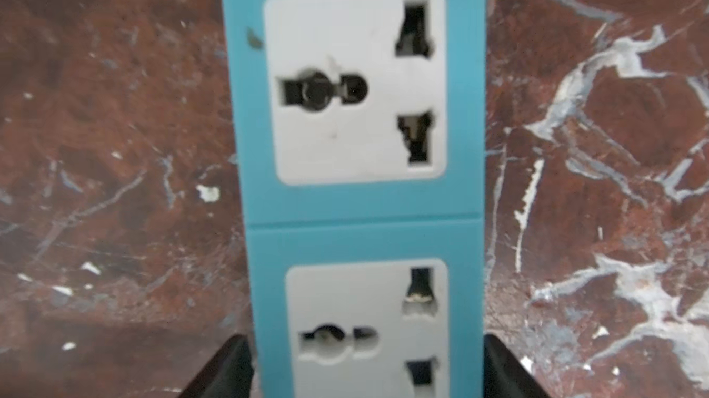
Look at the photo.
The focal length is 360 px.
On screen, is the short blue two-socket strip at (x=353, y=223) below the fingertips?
no
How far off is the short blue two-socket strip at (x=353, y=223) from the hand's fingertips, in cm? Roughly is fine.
4 cm
